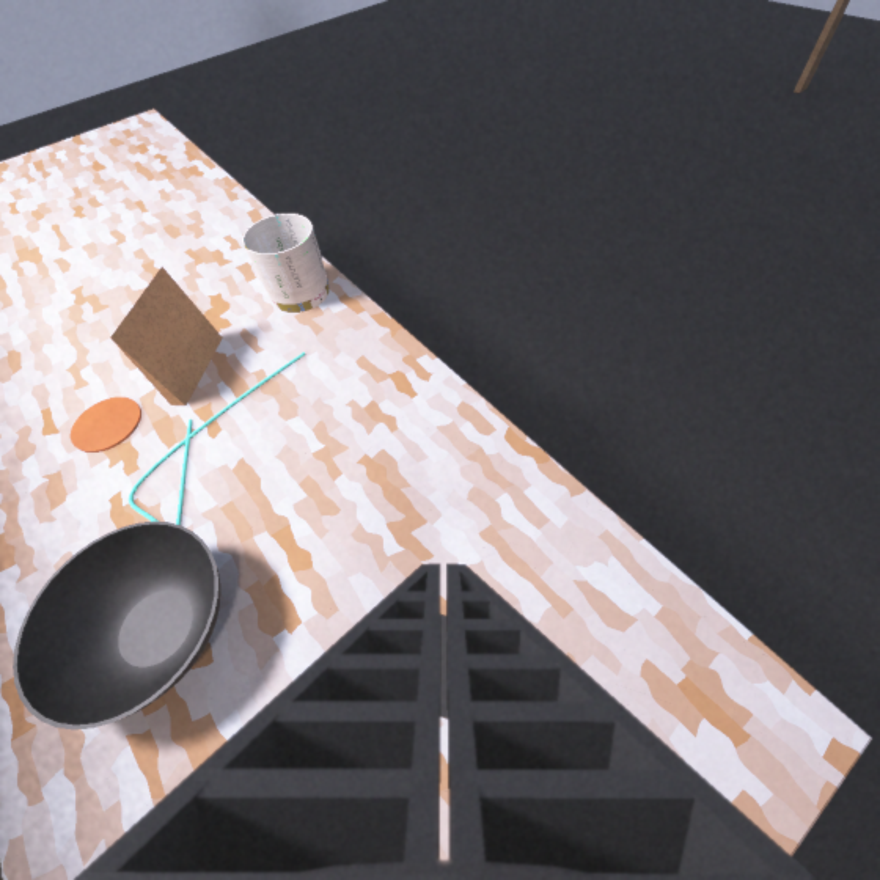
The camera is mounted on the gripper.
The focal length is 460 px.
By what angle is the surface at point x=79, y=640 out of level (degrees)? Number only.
46

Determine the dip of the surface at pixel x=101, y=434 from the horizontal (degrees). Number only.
0

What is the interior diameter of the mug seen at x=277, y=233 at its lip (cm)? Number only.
9

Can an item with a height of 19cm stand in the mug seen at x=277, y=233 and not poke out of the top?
no

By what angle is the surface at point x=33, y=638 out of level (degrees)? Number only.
71

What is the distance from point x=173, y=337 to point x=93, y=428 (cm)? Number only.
15

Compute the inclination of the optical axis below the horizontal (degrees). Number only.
56

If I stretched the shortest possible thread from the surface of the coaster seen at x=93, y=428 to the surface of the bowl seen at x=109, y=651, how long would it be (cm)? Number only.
17

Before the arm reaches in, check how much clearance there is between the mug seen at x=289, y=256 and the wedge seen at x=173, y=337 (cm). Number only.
9

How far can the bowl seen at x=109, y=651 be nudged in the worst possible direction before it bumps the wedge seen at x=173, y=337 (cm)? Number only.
20

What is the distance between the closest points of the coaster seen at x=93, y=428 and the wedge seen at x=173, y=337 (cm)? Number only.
4

